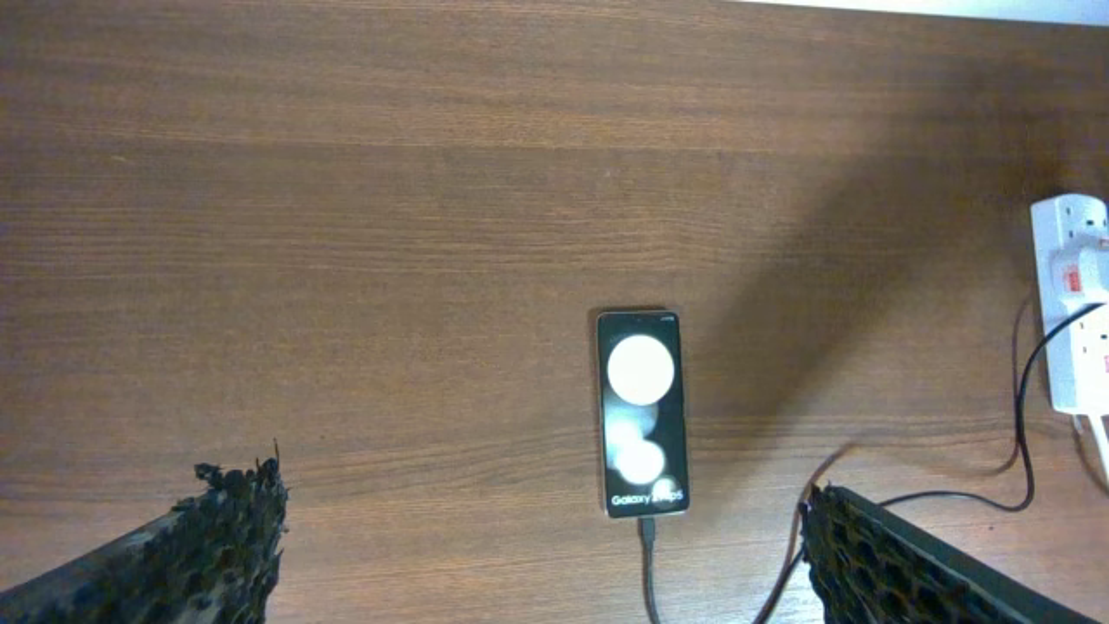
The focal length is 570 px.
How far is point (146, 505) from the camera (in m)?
0.399
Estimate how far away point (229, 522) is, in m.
0.082
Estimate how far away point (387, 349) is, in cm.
43.8
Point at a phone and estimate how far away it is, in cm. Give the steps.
Position in the image: (645, 458)
Opposite edges: (636, 311), (647, 514)
Size in pixels = sqrt((647 - 636)**2 + (514 - 311)**2) = 203 px
Actual size ~ 16.4 cm
Distance = focal length * actual size / size in pixels = 570 * 16.4 / 203 = 46.0 cm
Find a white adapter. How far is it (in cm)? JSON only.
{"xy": [1068, 215], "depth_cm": 53.0}
